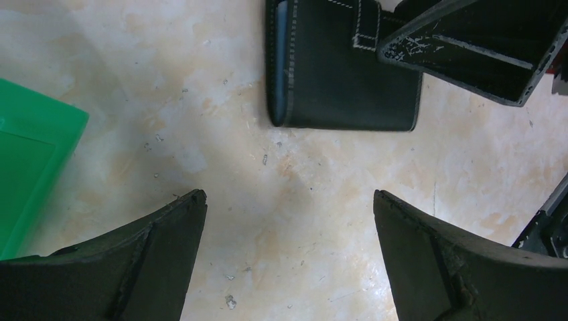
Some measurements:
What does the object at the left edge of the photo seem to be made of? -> It seems to be made of plastic.
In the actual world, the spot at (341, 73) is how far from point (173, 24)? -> The segment joining the spot at (341, 73) and point (173, 24) has a length of 9.6 cm.
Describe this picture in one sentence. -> A camera view past two dark gripper fingers shows a pale, marked surface with a black wallet-like item at the top and part of a green object on the left.
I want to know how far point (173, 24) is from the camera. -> Along the camera's viewing axis, point (173, 24) is 14.8 cm out.
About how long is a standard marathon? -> A standard marathon is about 42.2 kilometers, or 26.2 miles, long.
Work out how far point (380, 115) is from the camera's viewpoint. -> Point (380, 115) sits 18.7 cm from the camera.
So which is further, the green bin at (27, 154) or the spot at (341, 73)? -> Comparing the green bin at (27, 154) with the spot at (341, 73), the object at greater depth is the spot at (341, 73).
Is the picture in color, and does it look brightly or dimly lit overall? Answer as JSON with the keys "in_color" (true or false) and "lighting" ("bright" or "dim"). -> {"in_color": true, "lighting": "bright"}
